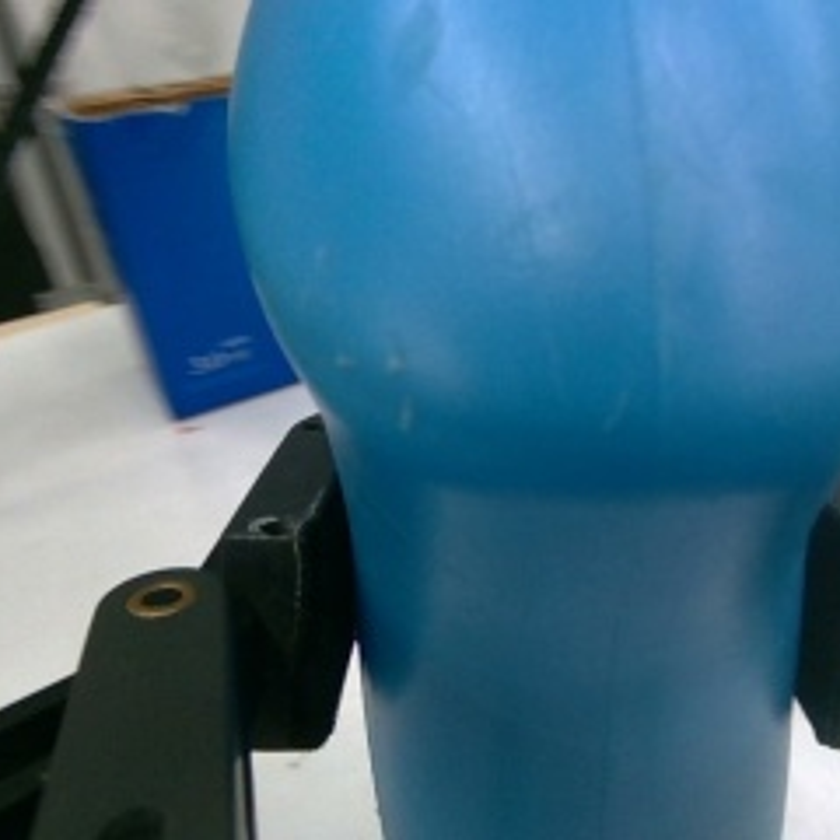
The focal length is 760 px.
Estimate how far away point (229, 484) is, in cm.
37.6
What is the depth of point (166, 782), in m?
0.05
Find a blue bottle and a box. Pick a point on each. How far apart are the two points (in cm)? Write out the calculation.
Blue bottle: pixel (603, 204), depth ≈ 4.8 cm
Box: pixel (148, 134), depth ≈ 36.1 cm
Offset in the image plane ≈ 20.4 cm
Depth offset = 36.1 − 4.8 = 31.3 cm
Total distance = √(offset in the image plane² + depth offset²) = √(20.4² + 31.3²) = 37.4 cm
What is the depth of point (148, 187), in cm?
37.1
